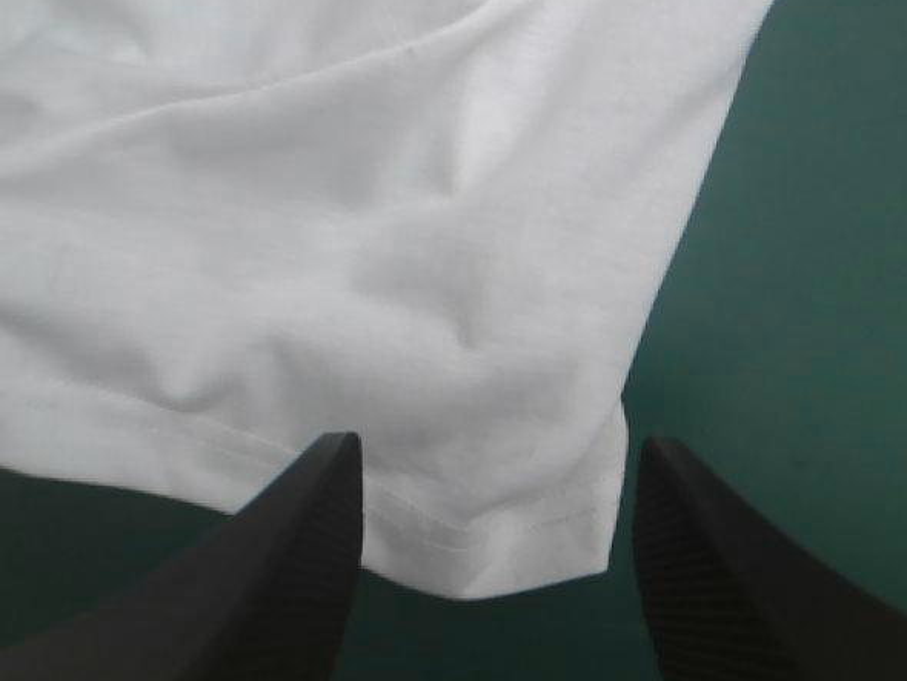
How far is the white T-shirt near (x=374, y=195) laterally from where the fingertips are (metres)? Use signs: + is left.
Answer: 0.030
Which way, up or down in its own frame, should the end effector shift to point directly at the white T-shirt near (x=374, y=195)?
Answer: up
